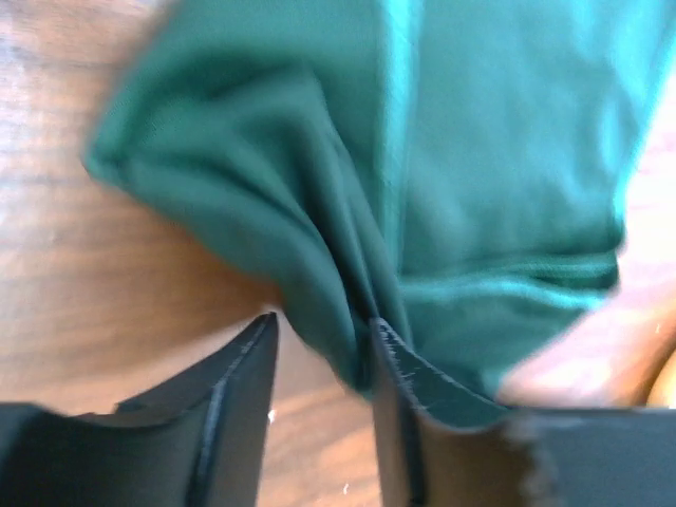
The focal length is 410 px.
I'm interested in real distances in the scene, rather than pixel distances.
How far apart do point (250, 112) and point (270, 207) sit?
29 mm

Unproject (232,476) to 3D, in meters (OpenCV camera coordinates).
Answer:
(-0.023, 0.046, 0.085)

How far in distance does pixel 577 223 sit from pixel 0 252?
0.836 ft

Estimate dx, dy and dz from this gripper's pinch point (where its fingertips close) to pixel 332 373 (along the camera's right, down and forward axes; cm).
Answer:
(0.2, 2.9, 4.0)

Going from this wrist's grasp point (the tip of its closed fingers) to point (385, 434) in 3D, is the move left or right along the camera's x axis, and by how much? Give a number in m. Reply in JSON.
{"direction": "right", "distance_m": 0.017}

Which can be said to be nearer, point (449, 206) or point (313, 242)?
point (313, 242)

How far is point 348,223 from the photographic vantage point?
0.476ft

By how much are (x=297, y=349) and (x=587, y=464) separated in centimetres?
14.8

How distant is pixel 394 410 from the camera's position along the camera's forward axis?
0.078 meters

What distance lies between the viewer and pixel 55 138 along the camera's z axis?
0.103 m

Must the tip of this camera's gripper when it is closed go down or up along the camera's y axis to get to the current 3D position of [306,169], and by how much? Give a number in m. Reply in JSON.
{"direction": "up", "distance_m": 0.053}

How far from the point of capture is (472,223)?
18.8cm

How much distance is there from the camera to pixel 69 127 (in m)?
0.103

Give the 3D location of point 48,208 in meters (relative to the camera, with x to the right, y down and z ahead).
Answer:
(-0.079, -0.013, 0.109)

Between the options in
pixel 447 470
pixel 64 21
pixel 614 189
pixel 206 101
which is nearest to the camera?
pixel 447 470

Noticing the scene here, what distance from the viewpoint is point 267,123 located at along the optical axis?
124 mm

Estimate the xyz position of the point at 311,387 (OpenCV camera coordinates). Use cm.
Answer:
(-1.5, 5.9, 18.5)

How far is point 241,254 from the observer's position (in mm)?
130

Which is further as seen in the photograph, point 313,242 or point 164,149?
point 313,242

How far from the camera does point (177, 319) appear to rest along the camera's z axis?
140 millimetres

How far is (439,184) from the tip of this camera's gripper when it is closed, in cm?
7.6

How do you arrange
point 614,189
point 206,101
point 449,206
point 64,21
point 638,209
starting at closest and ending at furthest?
point 64,21 < point 206,101 < point 449,206 < point 614,189 < point 638,209

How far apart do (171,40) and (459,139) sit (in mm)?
111

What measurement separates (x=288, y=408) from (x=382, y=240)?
0.285 ft

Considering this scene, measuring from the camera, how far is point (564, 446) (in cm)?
3.2

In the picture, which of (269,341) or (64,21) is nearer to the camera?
(64,21)

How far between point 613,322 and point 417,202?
237 mm
